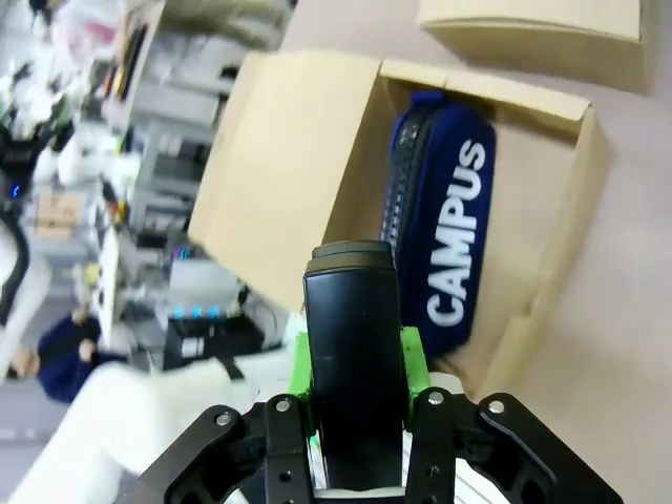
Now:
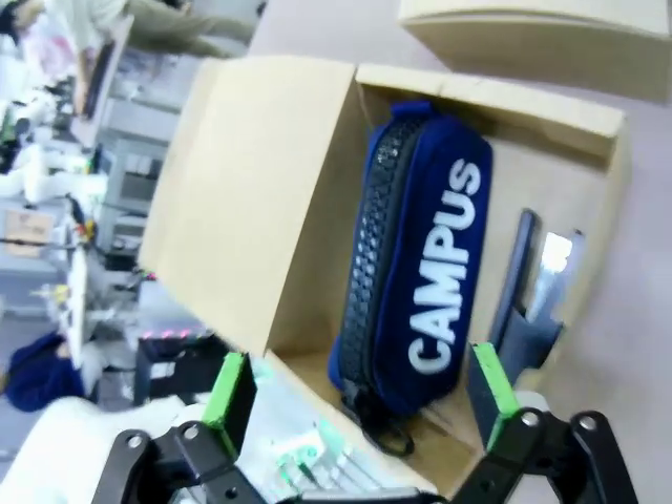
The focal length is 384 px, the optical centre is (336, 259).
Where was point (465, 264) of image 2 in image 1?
[474, 229]
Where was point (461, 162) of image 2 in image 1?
[469, 142]
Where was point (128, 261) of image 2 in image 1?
[159, 241]
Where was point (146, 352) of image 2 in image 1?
[176, 330]
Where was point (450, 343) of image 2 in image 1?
[463, 300]
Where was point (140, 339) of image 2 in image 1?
[170, 318]
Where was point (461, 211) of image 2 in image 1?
[470, 184]
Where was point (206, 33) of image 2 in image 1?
[235, 15]
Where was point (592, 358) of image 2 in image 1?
[582, 311]
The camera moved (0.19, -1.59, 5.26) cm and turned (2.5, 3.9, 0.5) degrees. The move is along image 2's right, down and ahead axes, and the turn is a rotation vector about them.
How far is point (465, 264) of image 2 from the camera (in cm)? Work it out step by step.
Match in image 1: (474, 229)
Lens distortion: too large to triangulate
Estimated depth ≈ 25.8 cm
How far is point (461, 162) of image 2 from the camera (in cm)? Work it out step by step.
Match in image 1: (469, 142)
Lens distortion: too large to triangulate
Estimated depth ≈ 23.4 cm
